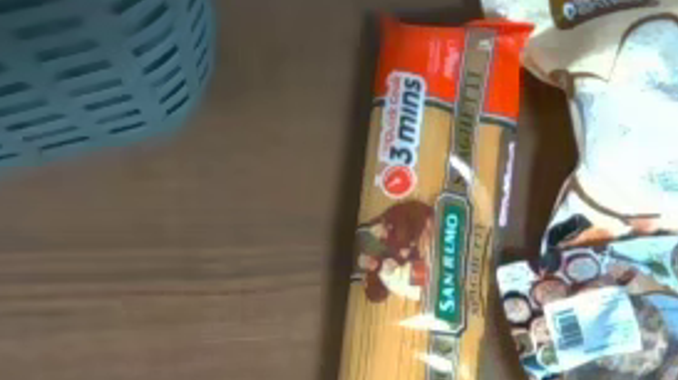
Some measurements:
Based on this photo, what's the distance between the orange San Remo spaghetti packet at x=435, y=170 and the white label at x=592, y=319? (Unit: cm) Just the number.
12.4
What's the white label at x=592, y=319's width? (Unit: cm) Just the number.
4.8
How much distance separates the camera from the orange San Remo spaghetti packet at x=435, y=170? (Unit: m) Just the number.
0.459
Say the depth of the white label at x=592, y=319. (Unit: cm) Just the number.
46.5
